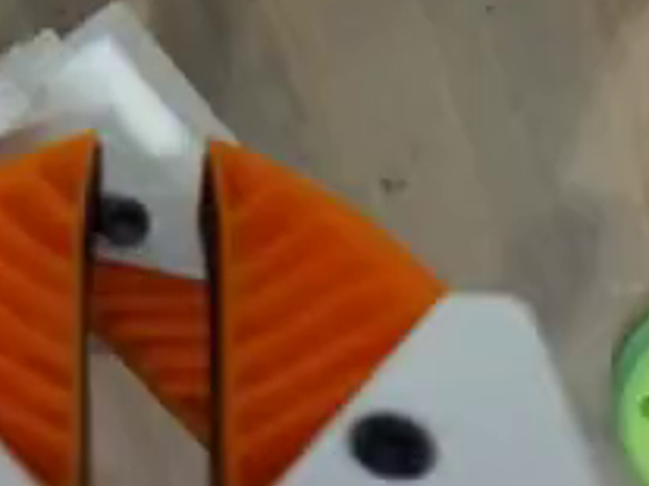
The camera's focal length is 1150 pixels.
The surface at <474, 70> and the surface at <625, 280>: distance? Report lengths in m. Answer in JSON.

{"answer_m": 0.086}

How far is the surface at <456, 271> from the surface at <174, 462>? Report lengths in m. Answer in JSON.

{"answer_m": 0.132}

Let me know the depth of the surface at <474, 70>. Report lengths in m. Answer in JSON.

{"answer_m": 0.361}

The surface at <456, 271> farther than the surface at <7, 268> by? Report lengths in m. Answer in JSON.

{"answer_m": 0.235}

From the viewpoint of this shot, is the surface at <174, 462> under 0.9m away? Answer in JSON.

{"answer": true}

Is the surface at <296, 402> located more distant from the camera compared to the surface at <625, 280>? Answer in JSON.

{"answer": false}

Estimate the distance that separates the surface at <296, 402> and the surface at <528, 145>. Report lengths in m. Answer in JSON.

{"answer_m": 0.247}

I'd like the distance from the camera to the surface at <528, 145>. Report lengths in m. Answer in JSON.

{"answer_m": 0.371}

